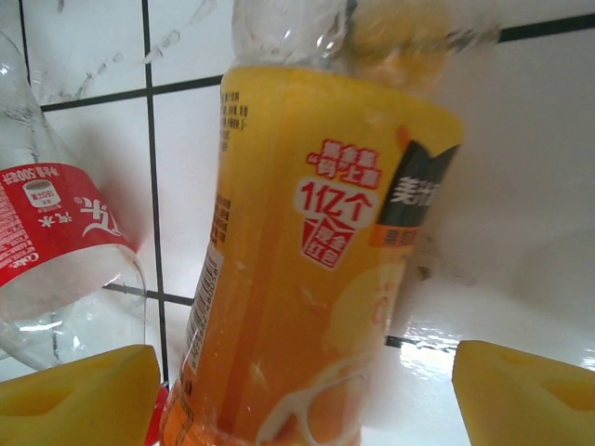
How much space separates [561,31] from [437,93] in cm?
3.4

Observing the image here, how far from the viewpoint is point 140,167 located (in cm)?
18.1

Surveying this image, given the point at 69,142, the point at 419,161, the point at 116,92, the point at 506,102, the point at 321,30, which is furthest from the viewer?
the point at 69,142

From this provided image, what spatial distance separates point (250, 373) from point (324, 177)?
48 millimetres

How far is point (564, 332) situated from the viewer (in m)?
0.11

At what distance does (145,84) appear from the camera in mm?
172

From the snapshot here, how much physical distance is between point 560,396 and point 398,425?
7.9 cm

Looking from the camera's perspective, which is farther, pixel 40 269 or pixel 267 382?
pixel 40 269

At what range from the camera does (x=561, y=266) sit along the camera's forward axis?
0.349 ft

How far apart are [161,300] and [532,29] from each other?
18.4 cm

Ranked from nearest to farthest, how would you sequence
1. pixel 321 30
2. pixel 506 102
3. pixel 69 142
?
pixel 506 102 < pixel 321 30 < pixel 69 142

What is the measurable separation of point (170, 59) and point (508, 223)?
0.497ft

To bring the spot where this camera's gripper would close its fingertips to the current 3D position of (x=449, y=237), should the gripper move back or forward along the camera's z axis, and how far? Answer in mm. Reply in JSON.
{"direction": "forward", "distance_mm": 26}

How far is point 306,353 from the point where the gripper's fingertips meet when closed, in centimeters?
1.1

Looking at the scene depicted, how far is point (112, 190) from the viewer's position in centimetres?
19.2

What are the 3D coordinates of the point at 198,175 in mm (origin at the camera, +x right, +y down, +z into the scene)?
(-44, -23, 164)

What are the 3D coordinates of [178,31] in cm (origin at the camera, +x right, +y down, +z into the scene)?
(-5.2, -8.6, 16.0)

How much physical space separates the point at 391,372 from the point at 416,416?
0.02m

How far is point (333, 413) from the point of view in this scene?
9.0 centimetres

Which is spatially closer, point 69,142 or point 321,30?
point 321,30

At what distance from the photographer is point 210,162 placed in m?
0.16

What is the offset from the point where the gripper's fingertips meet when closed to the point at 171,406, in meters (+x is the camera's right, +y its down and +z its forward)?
(-0.038, 0.017, 0.012)

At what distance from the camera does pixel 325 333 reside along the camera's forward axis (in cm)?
8.3

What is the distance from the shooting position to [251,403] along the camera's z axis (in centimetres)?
8.5

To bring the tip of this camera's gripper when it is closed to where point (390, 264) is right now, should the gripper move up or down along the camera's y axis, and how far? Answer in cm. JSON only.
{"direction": "up", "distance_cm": 2.6}

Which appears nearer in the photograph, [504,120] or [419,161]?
[419,161]

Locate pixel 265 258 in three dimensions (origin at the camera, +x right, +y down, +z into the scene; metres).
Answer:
(-0.007, 0.007, 0.081)
